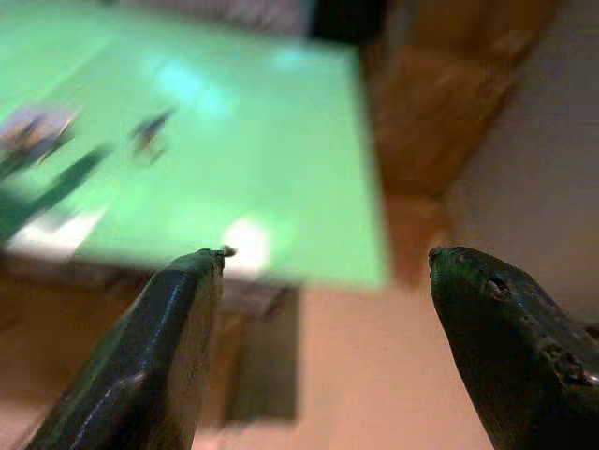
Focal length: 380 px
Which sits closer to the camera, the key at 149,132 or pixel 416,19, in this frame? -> The key at 149,132
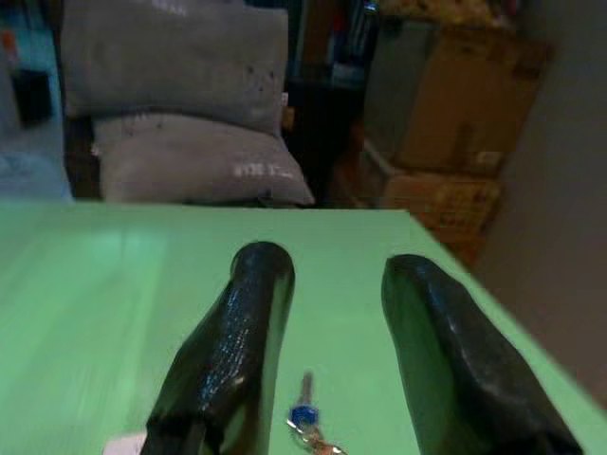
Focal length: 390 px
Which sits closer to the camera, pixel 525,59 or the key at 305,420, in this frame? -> The key at 305,420
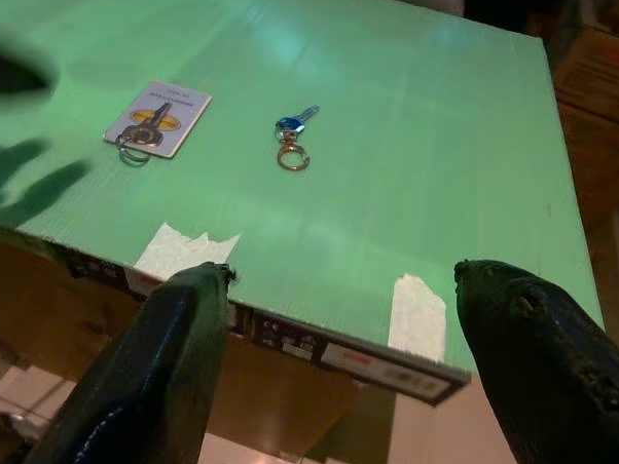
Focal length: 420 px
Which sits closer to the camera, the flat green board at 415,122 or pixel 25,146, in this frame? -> Pixel 25,146
